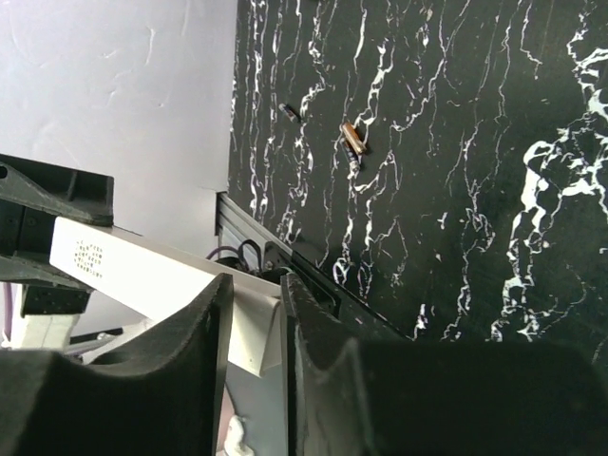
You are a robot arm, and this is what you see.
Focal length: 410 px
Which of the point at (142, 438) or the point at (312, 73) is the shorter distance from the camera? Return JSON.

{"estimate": "point at (142, 438)"}

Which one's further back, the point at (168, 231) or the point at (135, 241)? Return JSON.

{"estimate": "point at (168, 231)"}

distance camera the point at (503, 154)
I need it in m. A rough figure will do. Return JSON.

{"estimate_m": 0.33}

